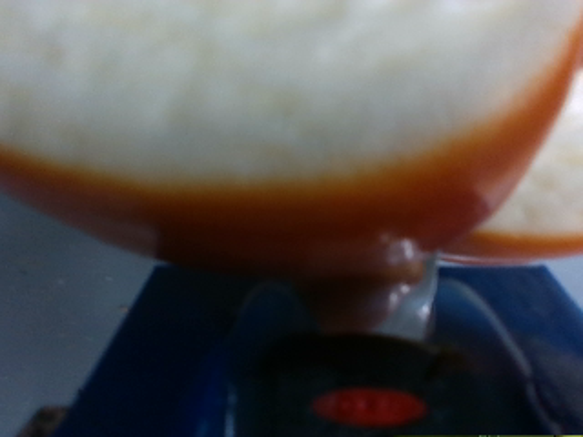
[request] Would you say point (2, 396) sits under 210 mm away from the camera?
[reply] yes
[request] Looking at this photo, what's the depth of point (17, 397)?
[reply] 122 mm
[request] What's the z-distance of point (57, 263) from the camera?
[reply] 126 mm
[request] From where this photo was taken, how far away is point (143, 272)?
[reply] 127 mm
